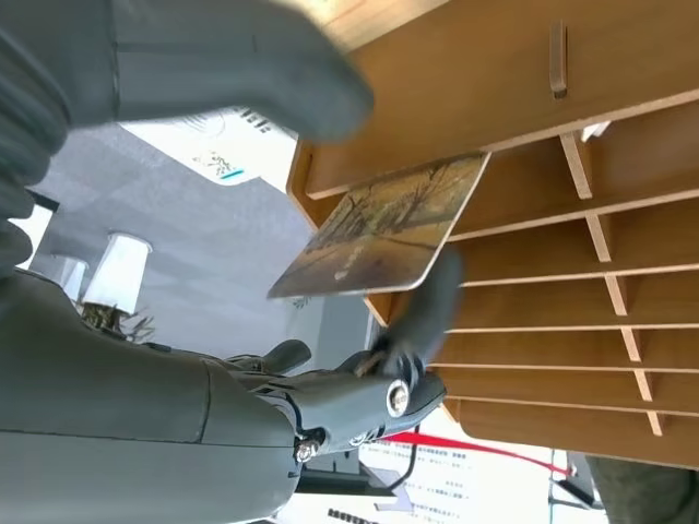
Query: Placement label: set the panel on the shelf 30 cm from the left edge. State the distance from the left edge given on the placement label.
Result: The label gives 30 cm from the left edge.
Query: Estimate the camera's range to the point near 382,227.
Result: Somewhere near 13.6cm.
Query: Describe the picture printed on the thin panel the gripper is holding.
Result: Bare trees in brownish tones
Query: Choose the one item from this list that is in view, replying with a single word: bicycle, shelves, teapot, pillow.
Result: Shelves
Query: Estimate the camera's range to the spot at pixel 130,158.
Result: Roughly 186.4cm.
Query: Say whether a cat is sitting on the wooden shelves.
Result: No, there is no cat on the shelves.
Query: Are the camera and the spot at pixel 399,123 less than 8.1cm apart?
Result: No.
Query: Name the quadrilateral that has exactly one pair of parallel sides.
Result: A trapezoid (trapezium)
